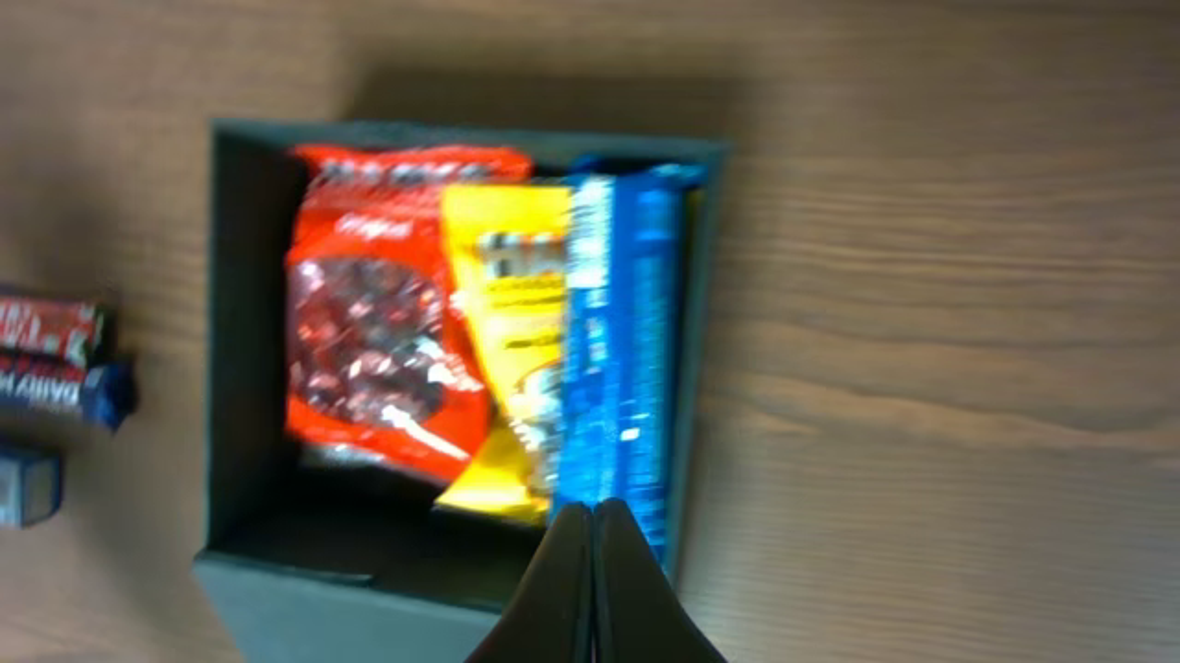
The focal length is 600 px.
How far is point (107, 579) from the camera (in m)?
0.356
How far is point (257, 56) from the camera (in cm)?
30.7
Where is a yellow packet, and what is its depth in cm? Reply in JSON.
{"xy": [506, 220], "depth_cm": 25.1}
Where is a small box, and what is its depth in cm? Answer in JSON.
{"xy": [351, 577], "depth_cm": 24.2}
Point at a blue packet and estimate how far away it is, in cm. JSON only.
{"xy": [629, 205], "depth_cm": 21.7}
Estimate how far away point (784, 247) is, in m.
0.277
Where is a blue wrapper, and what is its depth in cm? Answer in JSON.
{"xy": [47, 385], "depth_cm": 32.6}
